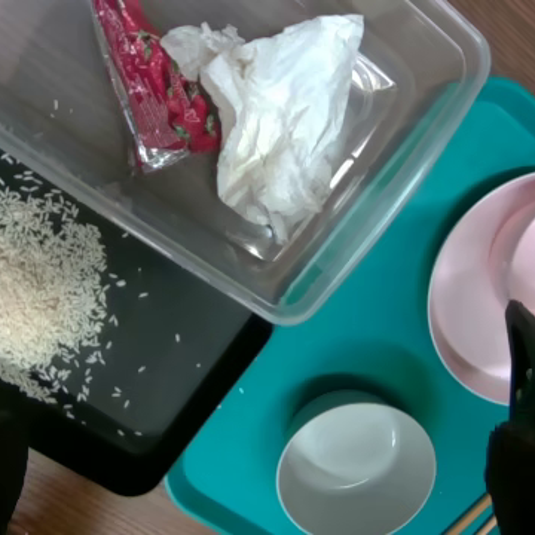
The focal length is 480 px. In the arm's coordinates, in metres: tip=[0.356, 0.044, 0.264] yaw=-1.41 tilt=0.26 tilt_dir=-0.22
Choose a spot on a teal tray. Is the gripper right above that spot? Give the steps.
Teal tray: pixel (361, 347)
Spot straight below the gripper: (222, 237)
Offset right in the picture ≈ 0.110 m
Offset up in the picture ≈ -0.088 m
Picture right, in the arm's axes = (cos(yaw), sin(yaw)) = (cos(-1.41), sin(-1.41)) = (0.160, -0.987)
Picture up, in the arm's axes = (-sin(yaw), cos(yaw)) = (0.987, 0.160)
Move = offset right × picture right + offset up × picture up = 0.110 × (0.160, -0.987) + (-0.088) × (0.987, 0.160) = (-0.069, -0.123) m
Goal = tip + move = (0.356, 0.044) + (-0.069, -0.123) = (0.287, -0.079) m
Distance to move = √((-0.069)² + (-0.123)²) = 0.141 m
Lined up (within 0.02 m)? 0.141 ≥ 0.02, so no
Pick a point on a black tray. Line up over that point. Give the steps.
Black tray: pixel (127, 465)
Spot straight below the gripper: (222, 237)
Offset right in the picture ≈ -0.078 m
Offset up in the picture ≈ -0.182 m
Picture right, in the arm's axes = (cos(yaw), sin(yaw)) = (cos(-1.41), sin(-1.41)) = (0.160, -0.987)
Picture up, in the arm's axes = (-sin(yaw), cos(yaw)) = (0.987, 0.160)
Move = offset right × picture right + offset up × picture up = -0.078 × (0.160, -0.987) + (-0.182) × (0.987, 0.160) = (-0.192, 0.048) m
Goal = tip + move = (0.356, 0.044) + (-0.192, 0.048) = (0.164, 0.092) m
Distance to move = √((-0.192)² + 0.048²) = 0.198 m
Already lined up (within 0.02 m)? 0.198 ≥ 0.02, so no
